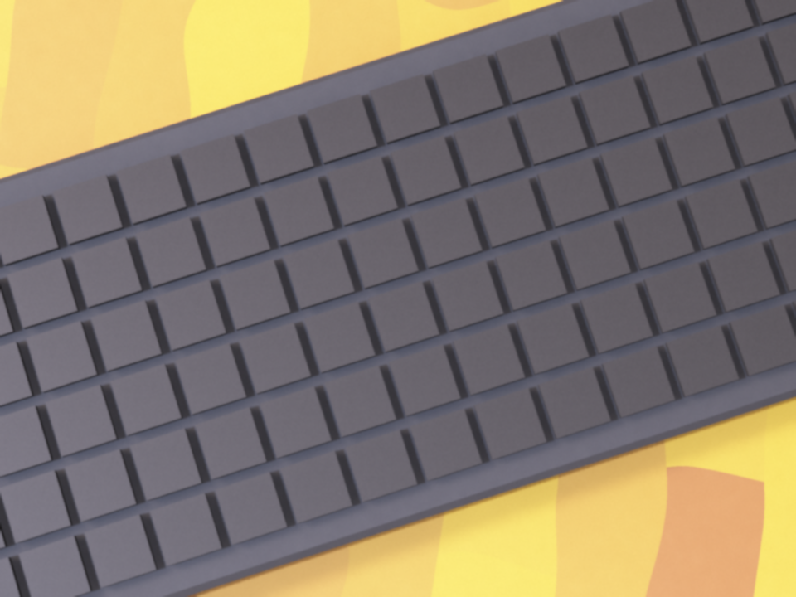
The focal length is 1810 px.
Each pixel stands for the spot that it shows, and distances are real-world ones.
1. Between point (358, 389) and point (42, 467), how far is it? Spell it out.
Four inches
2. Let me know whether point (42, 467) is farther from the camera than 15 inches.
Yes
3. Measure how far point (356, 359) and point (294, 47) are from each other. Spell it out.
Four inches
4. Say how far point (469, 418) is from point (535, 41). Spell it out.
Four inches
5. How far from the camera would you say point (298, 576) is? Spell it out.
Twenty inches
